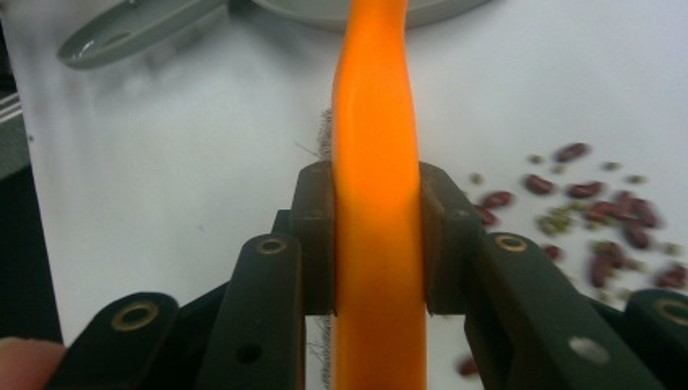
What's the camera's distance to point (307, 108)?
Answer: About 20.6cm.
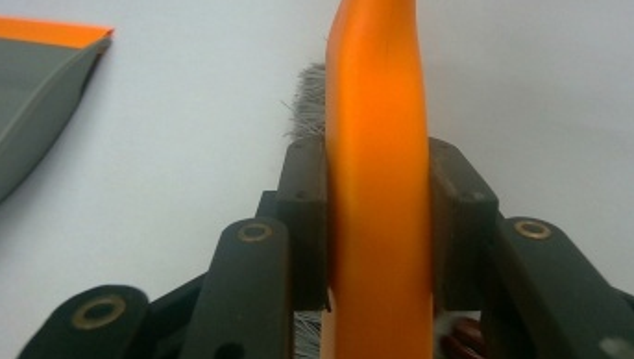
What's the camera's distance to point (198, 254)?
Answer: About 16.3cm.
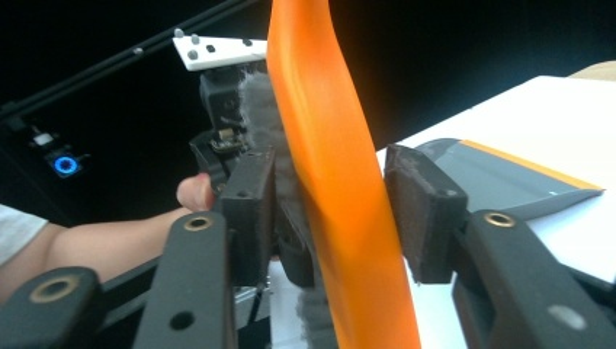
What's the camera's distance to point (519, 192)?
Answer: About 30.5cm.
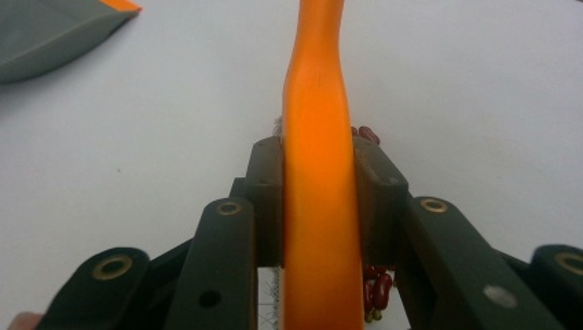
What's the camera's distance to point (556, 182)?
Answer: About 16.4cm.
